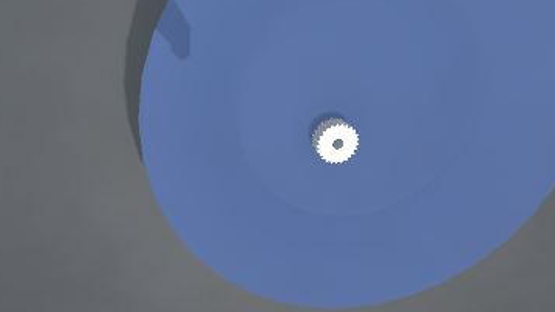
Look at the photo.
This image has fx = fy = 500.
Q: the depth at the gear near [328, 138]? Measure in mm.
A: 263 mm or so.
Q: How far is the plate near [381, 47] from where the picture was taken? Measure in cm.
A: Looks like 26.0 cm.
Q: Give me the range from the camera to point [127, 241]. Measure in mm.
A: Looks like 275 mm.
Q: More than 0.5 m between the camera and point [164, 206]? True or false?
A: False.
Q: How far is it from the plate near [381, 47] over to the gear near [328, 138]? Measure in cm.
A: roughly 5.3 cm
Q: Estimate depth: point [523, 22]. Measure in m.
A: The depth is 0.265 m.
